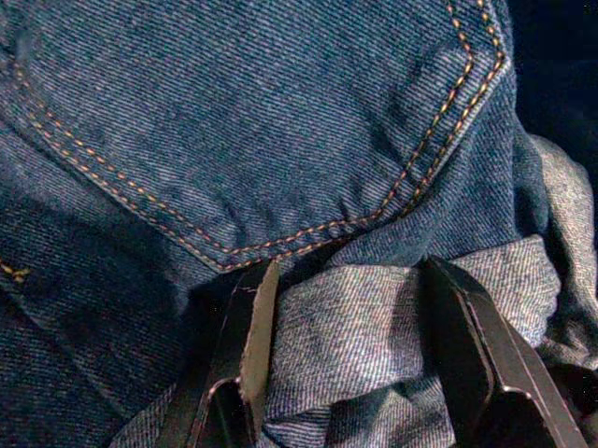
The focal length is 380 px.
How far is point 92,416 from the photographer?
8.6cm

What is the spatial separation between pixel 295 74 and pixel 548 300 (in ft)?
0.288

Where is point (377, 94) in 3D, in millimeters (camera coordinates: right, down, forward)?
(18, -30, 89)

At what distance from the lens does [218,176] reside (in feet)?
0.321

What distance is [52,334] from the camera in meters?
0.084

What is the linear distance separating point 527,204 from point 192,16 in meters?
0.101

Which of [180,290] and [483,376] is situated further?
[180,290]

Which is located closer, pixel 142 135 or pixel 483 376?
pixel 483 376

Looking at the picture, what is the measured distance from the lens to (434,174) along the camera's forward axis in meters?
0.097

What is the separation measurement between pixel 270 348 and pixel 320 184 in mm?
43

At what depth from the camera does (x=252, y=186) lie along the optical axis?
98 mm

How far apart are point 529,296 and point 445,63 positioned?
62 mm

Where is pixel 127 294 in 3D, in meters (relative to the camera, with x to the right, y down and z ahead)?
(-0.041, 0.017, 0.089)

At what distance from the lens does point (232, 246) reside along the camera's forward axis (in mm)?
102

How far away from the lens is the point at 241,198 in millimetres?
98

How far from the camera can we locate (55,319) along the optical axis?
84 millimetres

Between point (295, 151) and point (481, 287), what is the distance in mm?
55

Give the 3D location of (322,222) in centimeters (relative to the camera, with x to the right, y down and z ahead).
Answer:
(0.6, 0.0, 10.3)

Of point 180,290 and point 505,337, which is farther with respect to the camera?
point 180,290

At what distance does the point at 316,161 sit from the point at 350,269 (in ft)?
0.095

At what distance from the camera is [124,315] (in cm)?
8.8
